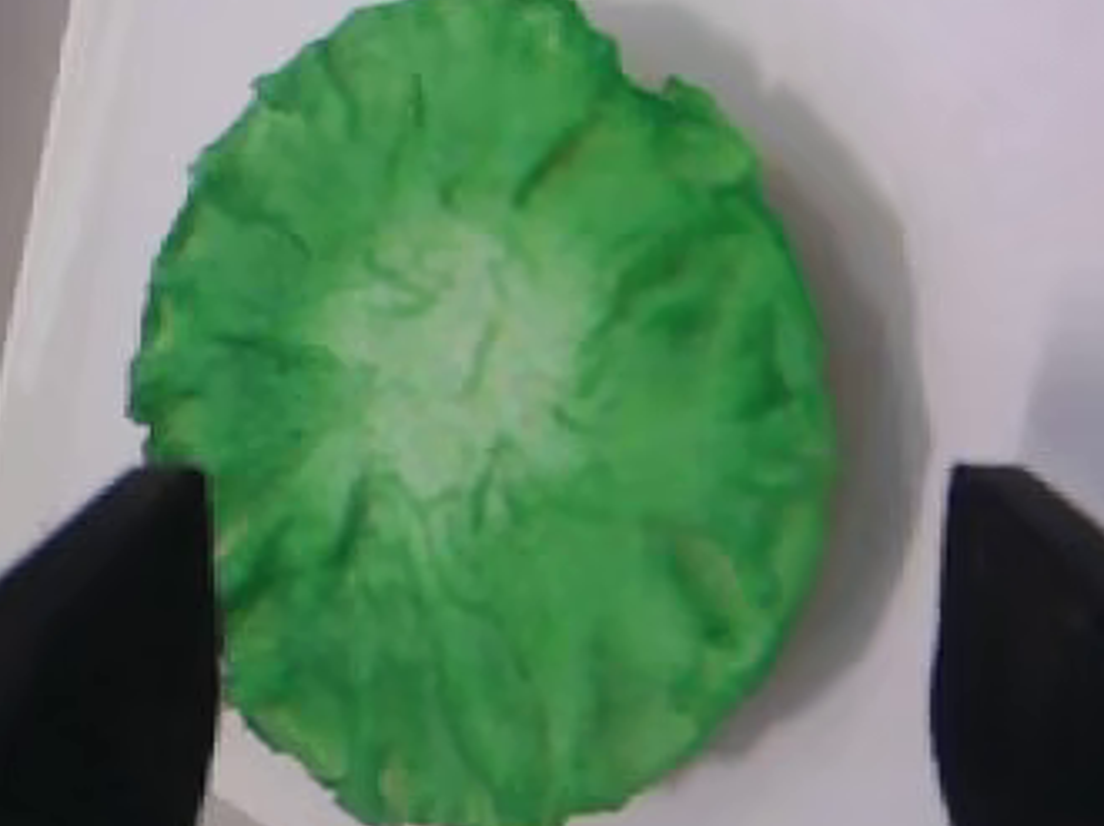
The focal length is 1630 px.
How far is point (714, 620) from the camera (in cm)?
20.5
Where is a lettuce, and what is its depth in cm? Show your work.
Location: (486, 406)
Opposite edges: (359, 12), (619, 803)
Apparent size = √((619 − 359)² + (803 − 12)²) = 833 px
True size ≈ 11.6 cm
Distance = focal length × true size / apparent size = 1630 × 11.6 / 833 = 22.7 cm
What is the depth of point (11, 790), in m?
0.083
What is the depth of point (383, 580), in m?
0.231
